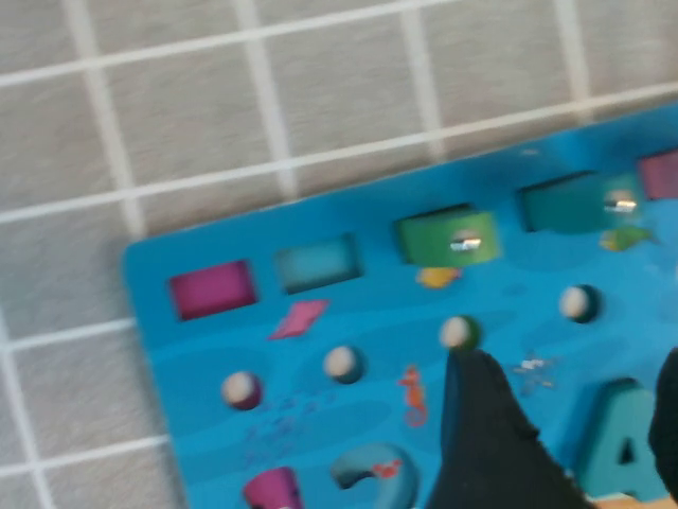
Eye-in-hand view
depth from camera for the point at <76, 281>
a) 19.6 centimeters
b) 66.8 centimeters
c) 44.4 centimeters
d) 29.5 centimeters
a)
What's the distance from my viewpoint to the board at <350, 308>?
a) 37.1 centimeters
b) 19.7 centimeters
b)
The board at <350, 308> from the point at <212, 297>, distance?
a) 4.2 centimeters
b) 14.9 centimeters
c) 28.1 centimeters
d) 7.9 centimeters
a)
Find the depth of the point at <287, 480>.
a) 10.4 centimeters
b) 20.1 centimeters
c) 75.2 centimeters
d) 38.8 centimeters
b)
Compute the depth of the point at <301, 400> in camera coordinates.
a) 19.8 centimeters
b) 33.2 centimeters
a)
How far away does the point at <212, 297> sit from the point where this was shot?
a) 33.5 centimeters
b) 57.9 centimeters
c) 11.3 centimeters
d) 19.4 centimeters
d)
